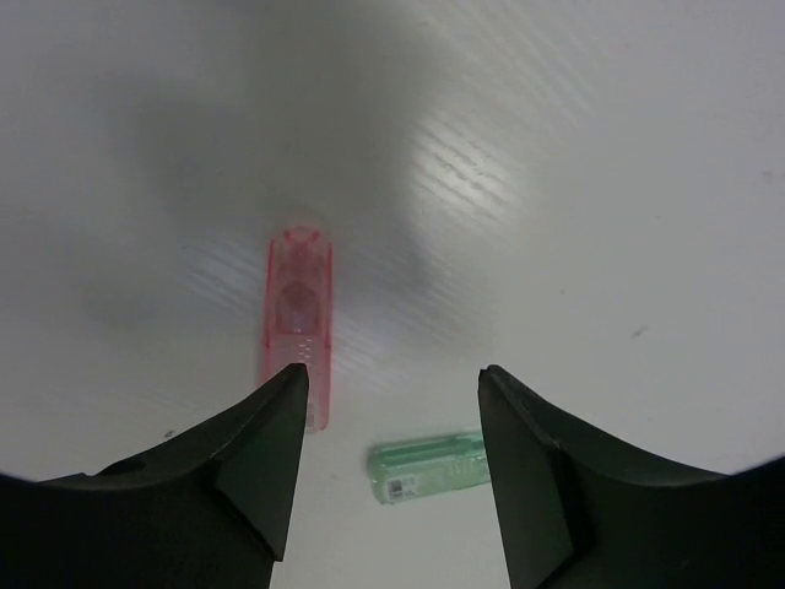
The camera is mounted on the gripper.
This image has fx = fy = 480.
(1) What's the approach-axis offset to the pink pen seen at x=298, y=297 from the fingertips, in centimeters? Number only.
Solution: 3.2
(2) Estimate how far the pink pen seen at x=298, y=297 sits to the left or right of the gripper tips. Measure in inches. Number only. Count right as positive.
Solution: -1.3
